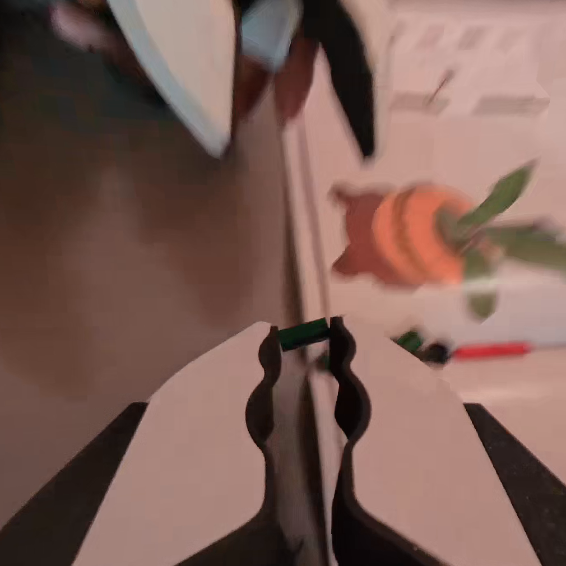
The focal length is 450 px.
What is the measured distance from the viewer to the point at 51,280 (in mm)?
181

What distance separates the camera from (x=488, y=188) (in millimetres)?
214

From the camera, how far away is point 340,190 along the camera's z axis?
208 millimetres

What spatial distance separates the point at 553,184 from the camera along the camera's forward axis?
218mm

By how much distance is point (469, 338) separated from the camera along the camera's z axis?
6.87 inches

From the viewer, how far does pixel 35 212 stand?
19.4 centimetres

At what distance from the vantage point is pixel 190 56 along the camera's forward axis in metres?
0.105

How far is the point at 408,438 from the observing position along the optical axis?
0.079 metres
